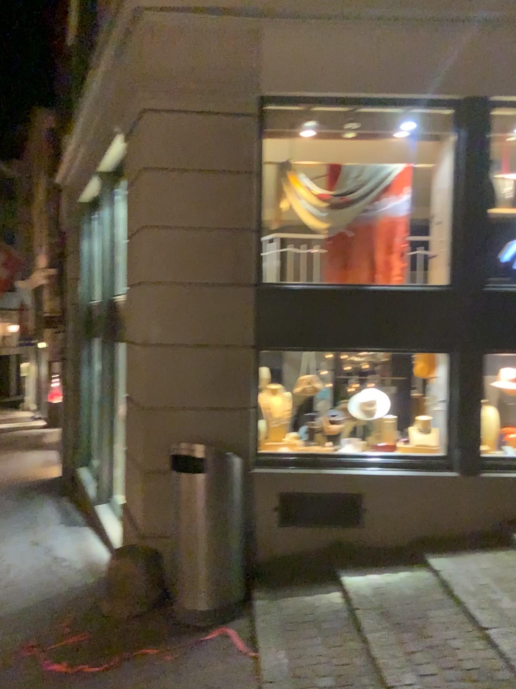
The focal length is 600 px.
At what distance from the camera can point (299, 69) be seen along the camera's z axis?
451 cm

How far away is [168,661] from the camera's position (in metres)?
3.47

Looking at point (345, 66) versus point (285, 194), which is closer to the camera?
point (345, 66)

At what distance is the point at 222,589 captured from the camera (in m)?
4.02

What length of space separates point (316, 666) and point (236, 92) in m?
3.79

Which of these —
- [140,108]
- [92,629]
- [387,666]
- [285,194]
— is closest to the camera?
[387,666]

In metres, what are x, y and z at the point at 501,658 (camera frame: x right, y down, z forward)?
(1.22, 1.57, 3.03)

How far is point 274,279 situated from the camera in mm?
4697

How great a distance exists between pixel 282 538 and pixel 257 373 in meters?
1.27

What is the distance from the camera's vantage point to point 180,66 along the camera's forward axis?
442cm

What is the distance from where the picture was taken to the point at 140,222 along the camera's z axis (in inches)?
176

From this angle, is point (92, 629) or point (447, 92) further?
point (447, 92)

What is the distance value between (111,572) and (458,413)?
9.37ft

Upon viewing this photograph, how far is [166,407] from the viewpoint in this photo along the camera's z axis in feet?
14.8

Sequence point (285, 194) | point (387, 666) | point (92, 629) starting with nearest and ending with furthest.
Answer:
point (387, 666), point (92, 629), point (285, 194)

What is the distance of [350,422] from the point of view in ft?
16.2

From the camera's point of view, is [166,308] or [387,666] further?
[166,308]

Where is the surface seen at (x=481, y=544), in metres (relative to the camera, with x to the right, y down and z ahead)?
(1.66, 1.48, 4.48)

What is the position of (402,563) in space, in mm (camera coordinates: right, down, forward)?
(1039, 1584, 4357)

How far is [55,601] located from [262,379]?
2.28 metres

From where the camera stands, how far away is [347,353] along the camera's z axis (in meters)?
4.72

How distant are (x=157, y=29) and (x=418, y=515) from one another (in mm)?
4121

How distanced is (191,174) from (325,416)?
2165 millimetres
